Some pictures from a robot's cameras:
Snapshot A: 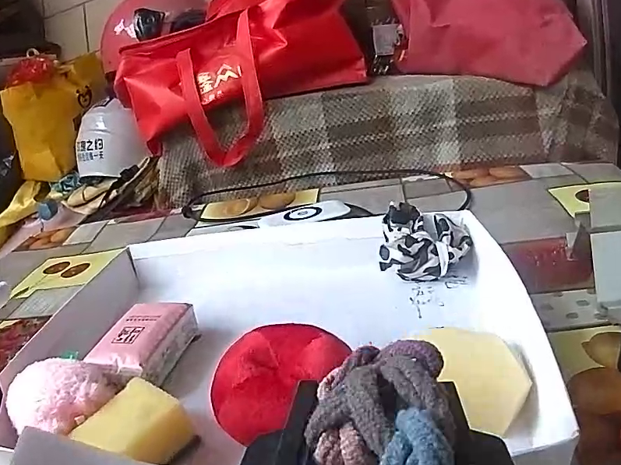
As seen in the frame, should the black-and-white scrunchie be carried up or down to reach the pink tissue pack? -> down
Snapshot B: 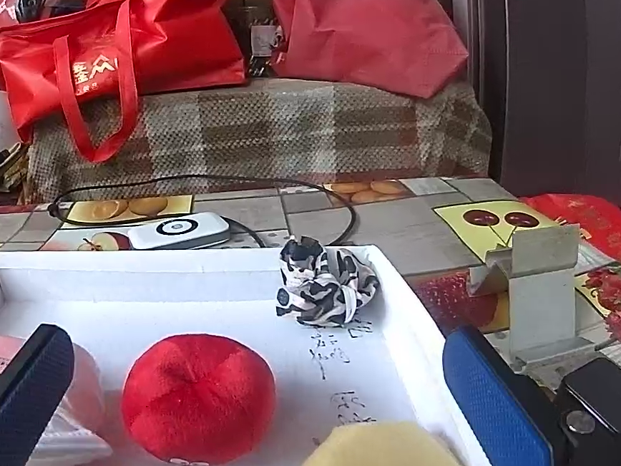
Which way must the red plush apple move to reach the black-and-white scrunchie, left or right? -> right
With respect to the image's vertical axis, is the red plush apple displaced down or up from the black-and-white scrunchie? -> down
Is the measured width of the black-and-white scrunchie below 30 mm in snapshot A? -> no
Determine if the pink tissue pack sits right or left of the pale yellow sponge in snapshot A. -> left
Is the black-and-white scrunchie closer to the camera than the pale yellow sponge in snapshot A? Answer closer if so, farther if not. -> farther
